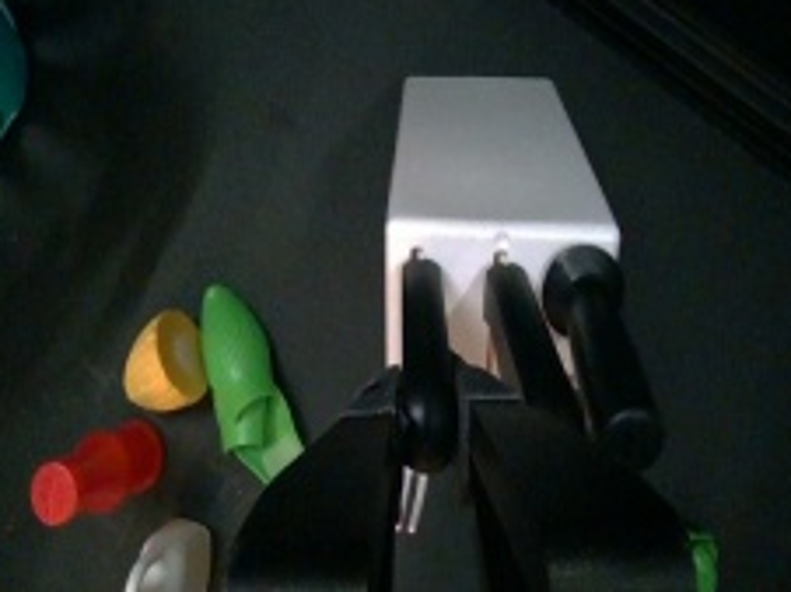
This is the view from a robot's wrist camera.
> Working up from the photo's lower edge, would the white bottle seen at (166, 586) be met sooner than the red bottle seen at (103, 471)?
yes
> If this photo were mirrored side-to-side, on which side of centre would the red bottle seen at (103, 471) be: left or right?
right
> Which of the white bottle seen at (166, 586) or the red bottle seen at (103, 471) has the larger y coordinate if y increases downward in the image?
the white bottle
